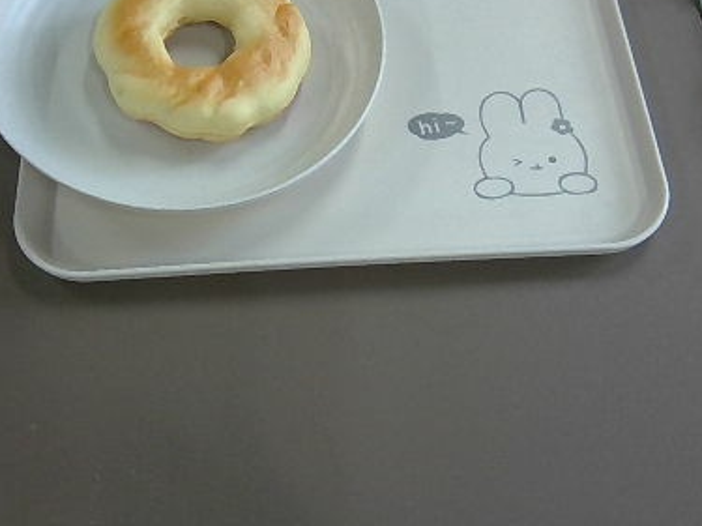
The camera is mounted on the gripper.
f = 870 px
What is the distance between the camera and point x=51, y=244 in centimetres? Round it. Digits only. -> 40
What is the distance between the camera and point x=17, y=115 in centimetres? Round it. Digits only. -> 41
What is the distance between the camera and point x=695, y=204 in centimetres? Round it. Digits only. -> 42
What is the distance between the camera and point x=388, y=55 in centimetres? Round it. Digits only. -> 46
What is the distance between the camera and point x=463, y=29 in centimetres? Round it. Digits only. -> 47
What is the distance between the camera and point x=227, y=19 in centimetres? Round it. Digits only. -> 43
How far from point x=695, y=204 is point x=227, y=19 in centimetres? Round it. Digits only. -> 25
